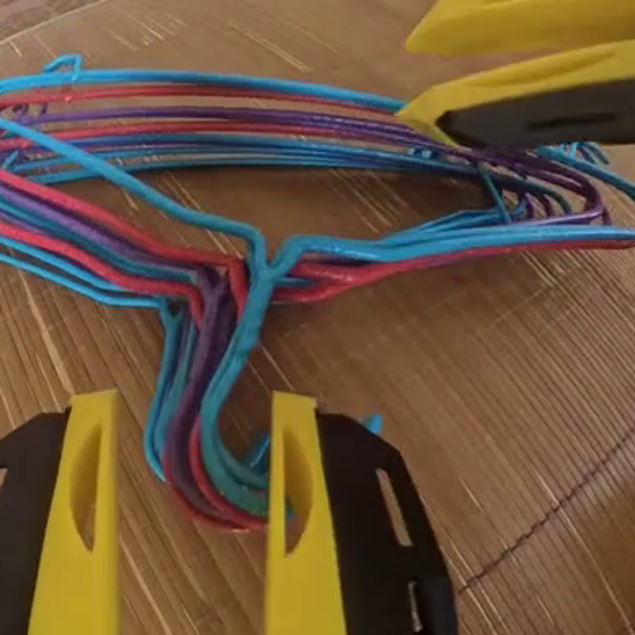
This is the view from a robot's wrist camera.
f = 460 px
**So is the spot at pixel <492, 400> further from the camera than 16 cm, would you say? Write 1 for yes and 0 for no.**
1

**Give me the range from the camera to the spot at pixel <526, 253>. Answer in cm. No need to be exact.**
About 37 cm.

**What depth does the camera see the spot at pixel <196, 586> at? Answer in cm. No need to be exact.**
About 22 cm.

